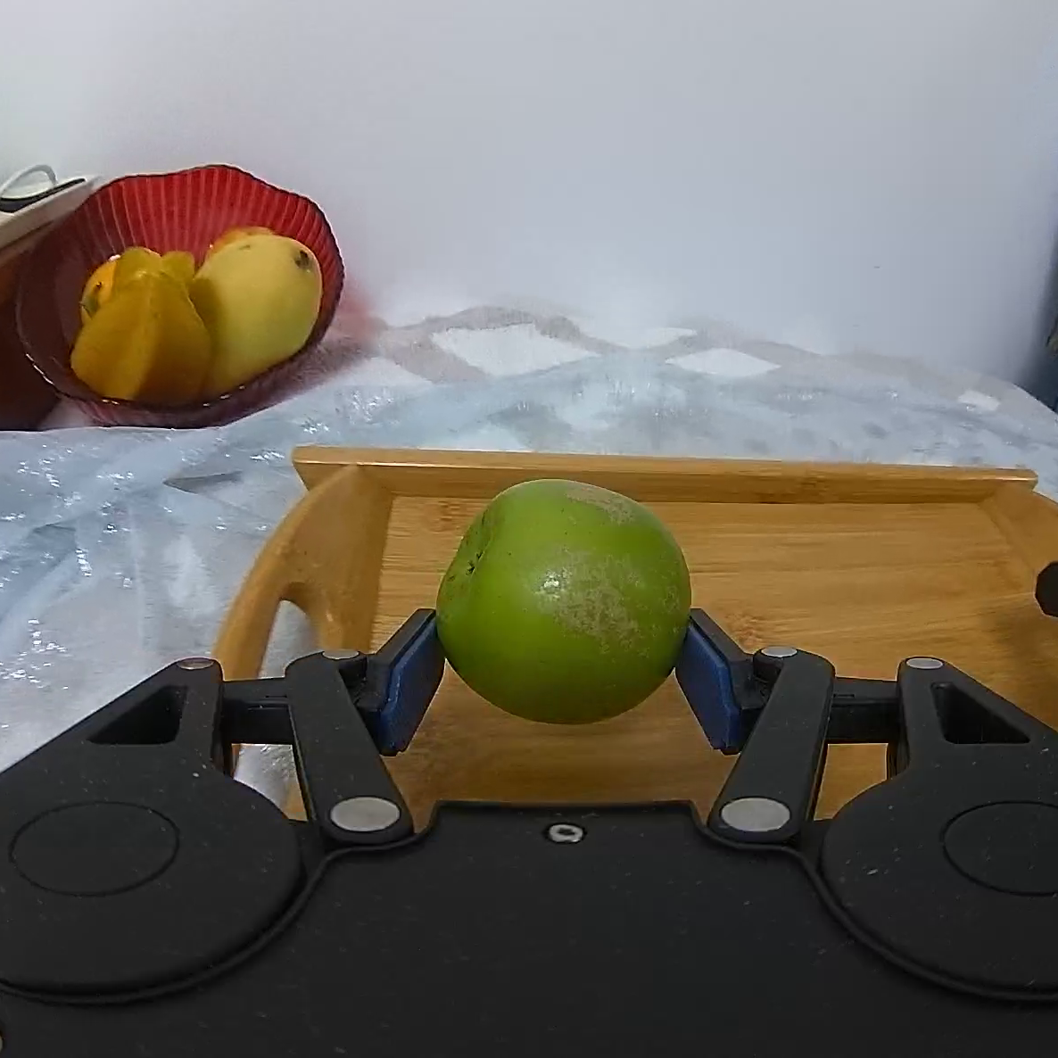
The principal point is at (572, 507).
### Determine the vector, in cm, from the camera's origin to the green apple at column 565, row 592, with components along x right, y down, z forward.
(0.0, 2.5, 12.3)

